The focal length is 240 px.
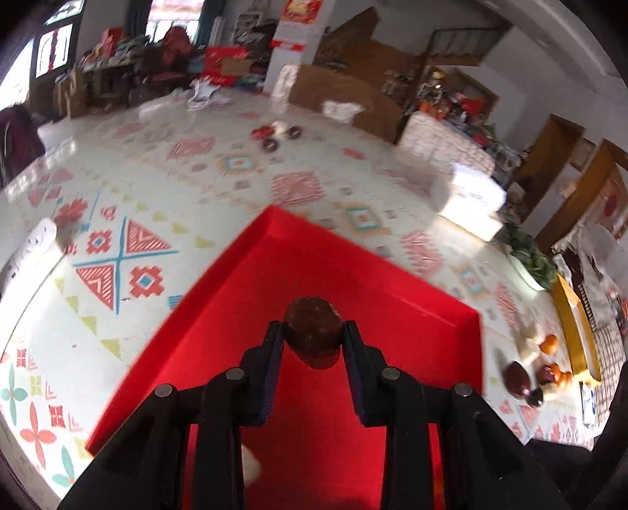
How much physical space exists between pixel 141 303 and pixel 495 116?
5327 mm

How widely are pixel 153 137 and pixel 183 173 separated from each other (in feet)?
0.51

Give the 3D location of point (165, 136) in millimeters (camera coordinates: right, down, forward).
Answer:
(-252, -218, 311)

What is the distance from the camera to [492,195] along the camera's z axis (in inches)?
14.21

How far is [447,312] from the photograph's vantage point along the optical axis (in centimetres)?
21.4

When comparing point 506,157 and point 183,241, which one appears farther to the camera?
point 506,157

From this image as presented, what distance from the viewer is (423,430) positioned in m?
0.05

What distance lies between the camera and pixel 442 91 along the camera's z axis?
6.704 feet

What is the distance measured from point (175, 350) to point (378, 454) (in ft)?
0.52

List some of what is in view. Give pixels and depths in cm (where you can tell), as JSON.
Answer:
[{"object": "leafy plant", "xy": [530, 255]}, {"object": "red tray", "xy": [242, 297], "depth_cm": 17.8}, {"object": "yellow tray", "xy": [577, 325]}, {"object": "dark brown round fruit", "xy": [313, 331], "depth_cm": 10.6}, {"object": "toy car", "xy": [276, 133]}]

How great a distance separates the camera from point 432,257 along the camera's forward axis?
0.971 ft

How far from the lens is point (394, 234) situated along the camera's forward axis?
0.30 metres

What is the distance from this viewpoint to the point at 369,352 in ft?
0.30

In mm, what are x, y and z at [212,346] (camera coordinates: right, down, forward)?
(-69, 56, 147)

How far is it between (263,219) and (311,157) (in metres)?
0.22

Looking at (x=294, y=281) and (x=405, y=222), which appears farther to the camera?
(x=405, y=222)

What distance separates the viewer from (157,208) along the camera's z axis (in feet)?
0.69

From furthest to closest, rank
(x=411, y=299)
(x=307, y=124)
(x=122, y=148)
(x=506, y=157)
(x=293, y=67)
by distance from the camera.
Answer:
(x=506, y=157) > (x=293, y=67) > (x=307, y=124) > (x=122, y=148) > (x=411, y=299)
